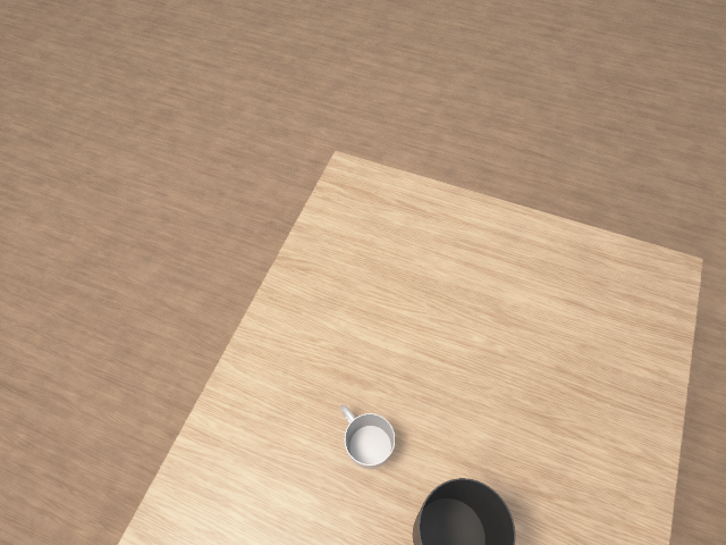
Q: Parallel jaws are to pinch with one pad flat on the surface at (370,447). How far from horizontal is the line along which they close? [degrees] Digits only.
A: 90
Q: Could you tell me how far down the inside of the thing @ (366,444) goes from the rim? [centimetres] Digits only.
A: 5.8
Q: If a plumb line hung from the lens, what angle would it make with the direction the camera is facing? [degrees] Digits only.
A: 29
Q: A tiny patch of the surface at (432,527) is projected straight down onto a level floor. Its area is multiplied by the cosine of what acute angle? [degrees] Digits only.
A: 0
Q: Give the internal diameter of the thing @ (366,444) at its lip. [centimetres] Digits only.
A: 7.0
